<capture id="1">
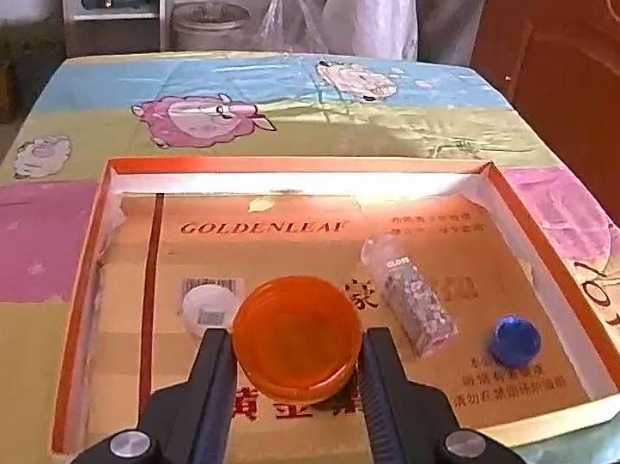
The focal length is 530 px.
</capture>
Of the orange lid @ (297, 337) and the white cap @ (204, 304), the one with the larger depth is the white cap.
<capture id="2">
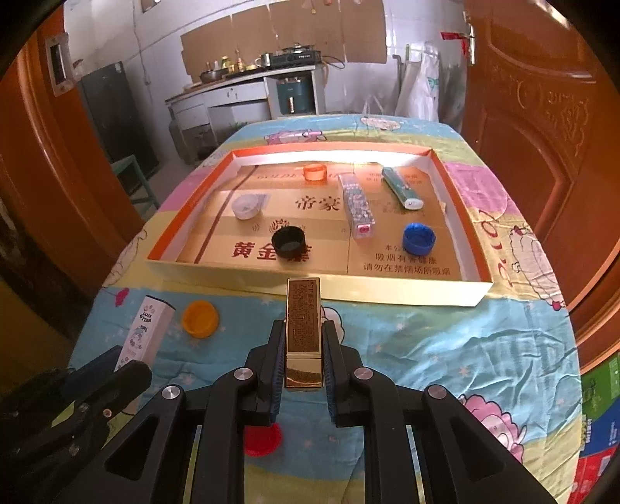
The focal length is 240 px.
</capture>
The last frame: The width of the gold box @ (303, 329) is 17 mm.
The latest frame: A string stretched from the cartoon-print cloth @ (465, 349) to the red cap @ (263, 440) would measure 150 mm.
